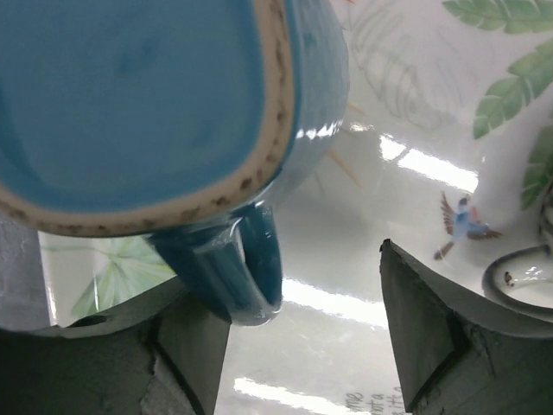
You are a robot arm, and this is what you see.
- If rows were numbered upward starting from the bottom edge, which of the handle seen at (234, 280) or the blue mug seen at (145, 111) would be in a higher-numbered row?
- the blue mug
- If you read the image row by row starting at the bottom edge, which of the handle seen at (234, 280) or the blue mug seen at (145, 111) comes up first?
- the handle
